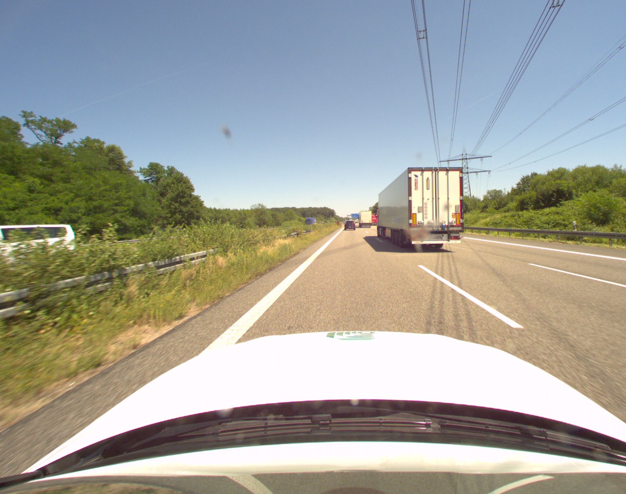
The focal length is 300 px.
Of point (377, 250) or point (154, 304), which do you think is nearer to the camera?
point (154, 304)

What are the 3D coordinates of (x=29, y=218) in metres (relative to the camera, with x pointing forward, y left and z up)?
(30.48, 25.71, 2.79)

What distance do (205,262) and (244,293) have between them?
1.33 metres

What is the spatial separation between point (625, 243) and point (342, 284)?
1832cm

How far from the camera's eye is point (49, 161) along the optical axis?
132ft

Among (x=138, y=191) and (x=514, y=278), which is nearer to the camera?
(x=514, y=278)

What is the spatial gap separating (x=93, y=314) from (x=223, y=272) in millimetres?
3157

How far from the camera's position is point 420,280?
289 inches

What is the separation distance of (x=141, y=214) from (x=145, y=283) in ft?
157

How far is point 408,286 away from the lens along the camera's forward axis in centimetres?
679

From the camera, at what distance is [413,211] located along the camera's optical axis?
41.4ft

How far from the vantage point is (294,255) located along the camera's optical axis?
14.0 metres

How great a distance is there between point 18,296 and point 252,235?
8.01m

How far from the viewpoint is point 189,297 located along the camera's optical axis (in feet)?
19.7

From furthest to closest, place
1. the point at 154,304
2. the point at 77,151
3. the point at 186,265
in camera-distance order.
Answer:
the point at 77,151 → the point at 186,265 → the point at 154,304

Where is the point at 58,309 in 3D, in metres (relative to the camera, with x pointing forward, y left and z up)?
(4.58, 3.41, -0.81)

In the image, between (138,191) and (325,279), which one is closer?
(325,279)

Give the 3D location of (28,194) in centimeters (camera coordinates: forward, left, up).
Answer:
(3261, 2777, 528)

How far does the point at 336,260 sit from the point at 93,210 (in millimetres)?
38382

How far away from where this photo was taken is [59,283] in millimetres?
4575

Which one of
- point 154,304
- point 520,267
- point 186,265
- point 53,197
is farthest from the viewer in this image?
point 53,197

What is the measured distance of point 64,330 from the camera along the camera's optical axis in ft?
13.2

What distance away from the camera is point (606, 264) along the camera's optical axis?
28.3 ft
